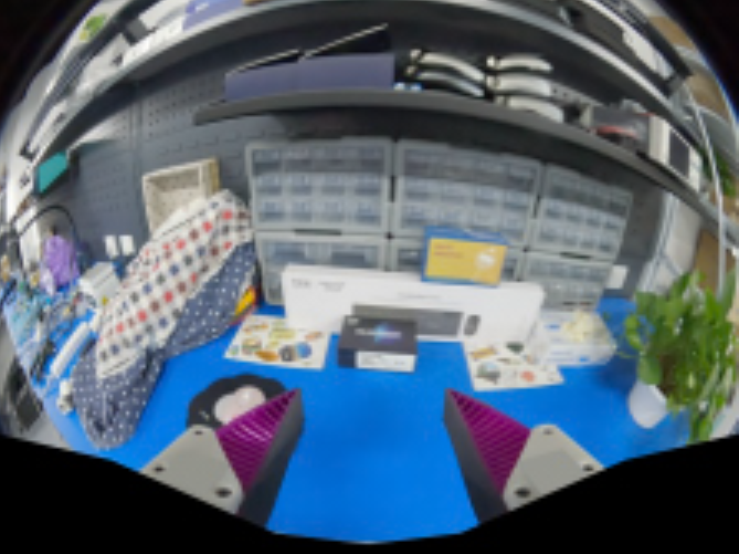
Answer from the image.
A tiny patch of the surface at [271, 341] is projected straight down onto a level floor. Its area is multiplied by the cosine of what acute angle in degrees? 1
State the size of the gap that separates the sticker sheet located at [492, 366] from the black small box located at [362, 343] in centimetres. 11.1
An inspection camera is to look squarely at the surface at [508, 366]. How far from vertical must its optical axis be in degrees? 1
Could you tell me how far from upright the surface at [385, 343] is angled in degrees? 85
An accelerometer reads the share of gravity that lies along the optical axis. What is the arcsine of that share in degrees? 30
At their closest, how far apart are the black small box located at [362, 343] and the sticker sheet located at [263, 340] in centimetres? 3.5
